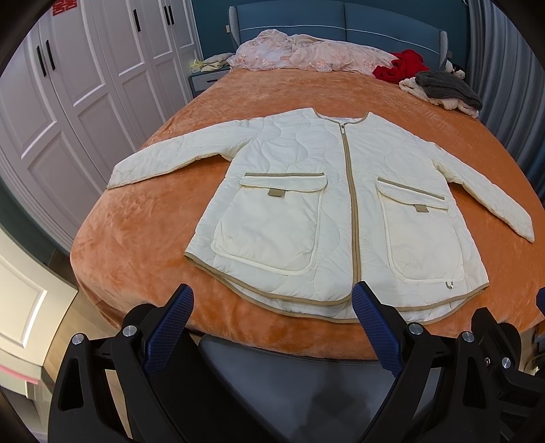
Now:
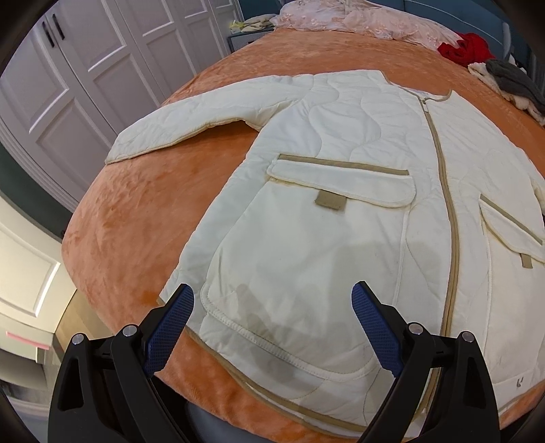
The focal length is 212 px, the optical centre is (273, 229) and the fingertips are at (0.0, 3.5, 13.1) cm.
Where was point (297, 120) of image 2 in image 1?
[254, 152]
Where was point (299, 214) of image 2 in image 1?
[259, 201]
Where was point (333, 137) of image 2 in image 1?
[277, 160]
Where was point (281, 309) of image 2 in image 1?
[256, 243]
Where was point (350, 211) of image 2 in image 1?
[287, 196]
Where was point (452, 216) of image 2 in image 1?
[352, 192]
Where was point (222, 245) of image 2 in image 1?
[220, 220]
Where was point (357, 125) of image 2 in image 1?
[292, 151]
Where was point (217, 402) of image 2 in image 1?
[225, 318]
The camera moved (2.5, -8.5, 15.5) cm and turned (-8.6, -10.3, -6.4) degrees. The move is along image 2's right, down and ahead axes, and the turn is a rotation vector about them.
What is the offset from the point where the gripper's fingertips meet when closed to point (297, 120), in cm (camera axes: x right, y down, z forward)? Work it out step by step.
In image 1: (254, 152)
Lens distortion: too large to triangulate
Depth by eye ≈ 26.6 cm
Right of the camera ≈ 3.2 cm
Down from the camera ≈ -15.1 cm
From the fingertips = (right, down, depth) − fingertips = (3.2, -15.1, 26.6) − (0.0, 3.5, 13.1) = (3.2, -18.6, 13.5) cm
Would closing now pinch that exact spot? no
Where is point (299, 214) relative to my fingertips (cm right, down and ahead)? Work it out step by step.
In image 1: (259, 201)
Lens distortion: small
With the camera's turn undone = (259, 201) rotated by (8.6, 10.3, 6.4) degrees = (303, 168)
Disparity in y = 168 − 214 = -46 px
Pixels from centre = 168 − 229 = -61 px
Depth = (focal length × move down − pixels from centre × move ahead) / disparity = (212 × (-8.5) − (-61) × 15.5) / (-46) = (-1802 − (-945.5)) / (-46) = -856.5 / (-46) = 18.6 cm
Right of the camera = (x − centre x) × depth / focal length = (299 − 273) × 18.6 / 212 = 2.3 cm
Down from the camera = (y − centre y) × depth / focal length = (214 − 229) × 18.6 / 212 = -1.3 cm
From the fingertips = (right, down, depth) − fingertips = (2.3, -1.3, 18.6) − (0.0, 3.5, 13.1) = (2.3, -4.8, 5.5) cm
Would closing now pinch that exact spot? no
